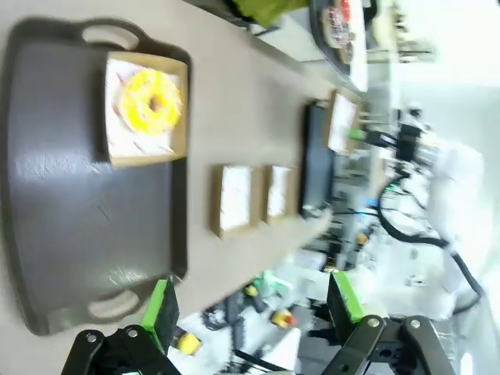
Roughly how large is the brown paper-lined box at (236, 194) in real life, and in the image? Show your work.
True size ≈ 14.4 cm
Opposite edges: (234, 233), (238, 165)
Apparent size = √((238 − 234)² + (233 − 165)²) = 68 px
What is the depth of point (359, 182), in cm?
254.5
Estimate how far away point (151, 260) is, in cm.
42.6
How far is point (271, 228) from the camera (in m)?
0.744
